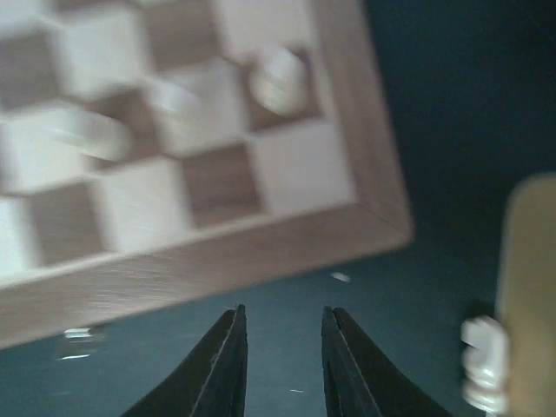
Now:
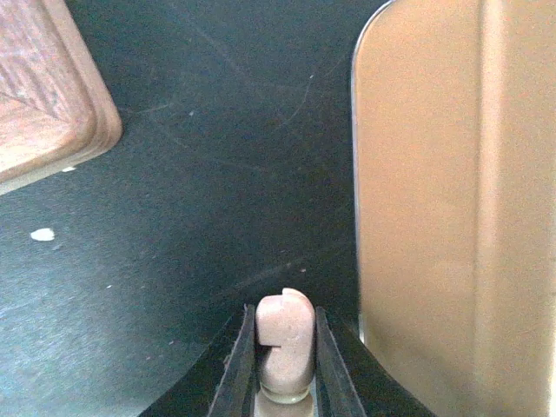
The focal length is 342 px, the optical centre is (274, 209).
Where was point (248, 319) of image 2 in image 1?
on the gripper
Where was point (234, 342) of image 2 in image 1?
on the gripper
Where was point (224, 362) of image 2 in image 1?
on the gripper
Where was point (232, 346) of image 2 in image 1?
on the gripper
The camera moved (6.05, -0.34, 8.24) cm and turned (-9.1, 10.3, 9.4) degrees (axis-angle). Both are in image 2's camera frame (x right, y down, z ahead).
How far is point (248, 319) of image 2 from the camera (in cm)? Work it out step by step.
In image 1: it moves with the camera, so can't triangulate
Estimated depth ≈ 8.4 cm
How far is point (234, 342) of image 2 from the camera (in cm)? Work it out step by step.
In image 1: it moves with the camera, so can't triangulate
Estimated depth ≈ 7.1 cm
